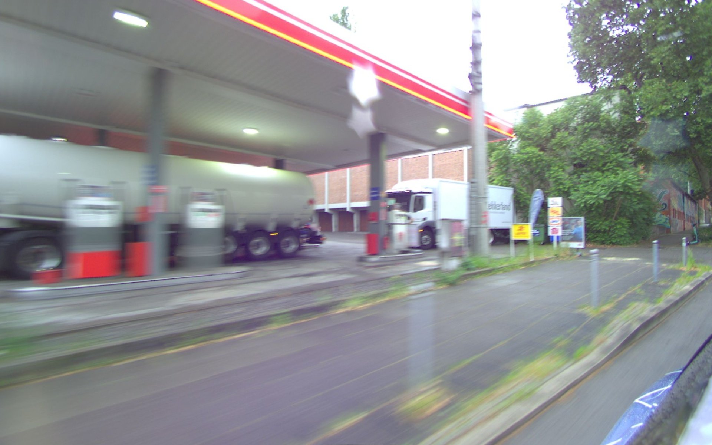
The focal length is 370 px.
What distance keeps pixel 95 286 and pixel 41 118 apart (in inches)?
330

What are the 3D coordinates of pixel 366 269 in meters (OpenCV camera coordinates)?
(0.45, 1.43, 10.59)

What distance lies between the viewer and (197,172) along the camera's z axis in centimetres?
1155

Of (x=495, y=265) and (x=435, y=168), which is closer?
(x=495, y=265)

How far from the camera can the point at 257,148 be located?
16.8m

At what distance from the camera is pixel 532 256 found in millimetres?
11912

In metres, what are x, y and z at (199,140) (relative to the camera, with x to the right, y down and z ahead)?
(-6.31, -3.11, 15.30)

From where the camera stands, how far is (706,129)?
18654 millimetres

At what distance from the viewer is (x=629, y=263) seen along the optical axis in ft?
38.8

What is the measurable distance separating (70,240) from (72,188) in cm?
102

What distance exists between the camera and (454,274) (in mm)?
8226

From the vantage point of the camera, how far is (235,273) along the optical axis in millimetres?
9035

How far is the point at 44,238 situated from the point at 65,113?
17.0 ft

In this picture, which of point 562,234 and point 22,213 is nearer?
point 22,213

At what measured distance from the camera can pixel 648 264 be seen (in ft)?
37.1

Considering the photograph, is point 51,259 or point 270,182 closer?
point 51,259

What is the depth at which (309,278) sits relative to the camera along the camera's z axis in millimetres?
9064

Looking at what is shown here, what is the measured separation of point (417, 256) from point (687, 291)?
810cm

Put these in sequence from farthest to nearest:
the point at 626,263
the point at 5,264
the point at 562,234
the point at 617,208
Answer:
the point at 617,208 > the point at 562,234 > the point at 626,263 > the point at 5,264

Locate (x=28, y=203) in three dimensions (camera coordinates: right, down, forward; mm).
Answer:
(-7676, -338, 8753)

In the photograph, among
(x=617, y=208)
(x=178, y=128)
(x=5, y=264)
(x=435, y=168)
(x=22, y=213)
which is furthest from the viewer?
(x=435, y=168)

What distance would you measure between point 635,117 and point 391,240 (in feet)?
58.1

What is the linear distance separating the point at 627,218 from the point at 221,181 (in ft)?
70.0
